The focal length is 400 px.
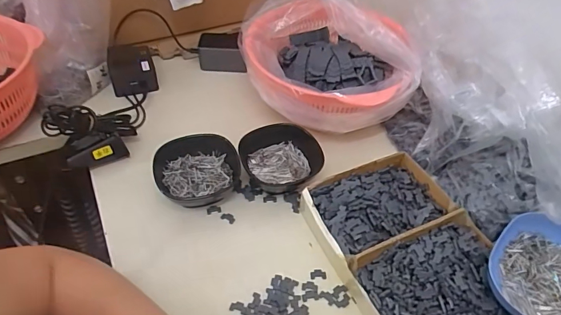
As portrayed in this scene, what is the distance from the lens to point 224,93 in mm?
718

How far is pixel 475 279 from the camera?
1.394ft

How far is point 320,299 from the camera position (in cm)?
45.0

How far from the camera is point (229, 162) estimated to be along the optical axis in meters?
0.564

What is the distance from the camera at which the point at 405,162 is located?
546 millimetres

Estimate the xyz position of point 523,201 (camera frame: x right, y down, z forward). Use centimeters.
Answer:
(29.4, 5.4, 48.4)

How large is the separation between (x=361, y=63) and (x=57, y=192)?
0.642 metres

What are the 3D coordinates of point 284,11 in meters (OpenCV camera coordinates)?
(0.006, -0.241, 0.659)

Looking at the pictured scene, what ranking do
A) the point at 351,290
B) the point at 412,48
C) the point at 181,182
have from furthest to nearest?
the point at 412,48
the point at 181,182
the point at 351,290

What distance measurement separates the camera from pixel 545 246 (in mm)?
441

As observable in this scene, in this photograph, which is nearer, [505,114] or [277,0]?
[505,114]

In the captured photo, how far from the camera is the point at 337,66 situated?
1.966ft

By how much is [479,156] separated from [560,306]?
0.670 ft

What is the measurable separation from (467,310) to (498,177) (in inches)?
7.20

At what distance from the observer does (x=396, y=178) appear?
0.542 m

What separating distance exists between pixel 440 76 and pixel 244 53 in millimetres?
275

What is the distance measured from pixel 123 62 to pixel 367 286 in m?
0.504

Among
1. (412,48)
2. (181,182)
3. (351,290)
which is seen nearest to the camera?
(351,290)

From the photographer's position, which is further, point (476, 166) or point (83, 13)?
point (83, 13)

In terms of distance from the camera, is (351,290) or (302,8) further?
(302,8)

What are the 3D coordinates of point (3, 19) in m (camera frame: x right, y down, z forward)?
(-0.420, -0.210, 0.606)

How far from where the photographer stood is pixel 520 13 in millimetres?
524

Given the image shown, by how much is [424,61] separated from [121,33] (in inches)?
19.99
